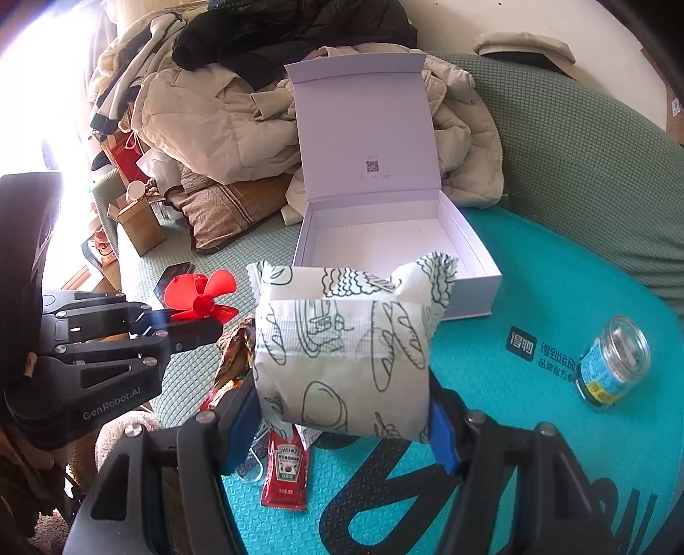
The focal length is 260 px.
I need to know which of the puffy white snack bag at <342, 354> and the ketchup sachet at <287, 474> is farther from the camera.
the ketchup sachet
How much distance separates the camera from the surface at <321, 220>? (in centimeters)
42.4 centimeters
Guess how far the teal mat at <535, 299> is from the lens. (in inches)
10.9 inches
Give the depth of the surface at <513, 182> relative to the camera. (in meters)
0.412 meters
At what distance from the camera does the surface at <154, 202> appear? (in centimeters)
45.8 centimeters
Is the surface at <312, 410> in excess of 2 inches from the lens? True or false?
true
